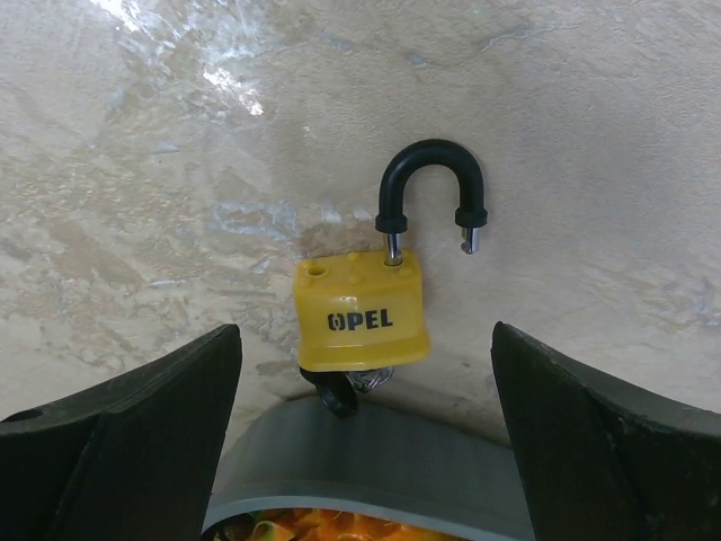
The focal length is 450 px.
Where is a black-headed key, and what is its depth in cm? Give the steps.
Pixel: (339, 395)
Endpoints: (318, 397), (346, 376)
Size in pixels = sqrt((346 - 318)^2 + (397 - 376)^2) = 35 px
Real size ≈ 1.5 cm
Depth = focal length * real size / size in pixels = 450 * 1.5 / 35 = 19.3 cm
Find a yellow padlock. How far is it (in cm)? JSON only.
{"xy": [361, 310], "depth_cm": 15.2}
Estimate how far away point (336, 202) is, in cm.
15.9
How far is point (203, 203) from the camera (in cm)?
16.1
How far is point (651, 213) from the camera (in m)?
0.158
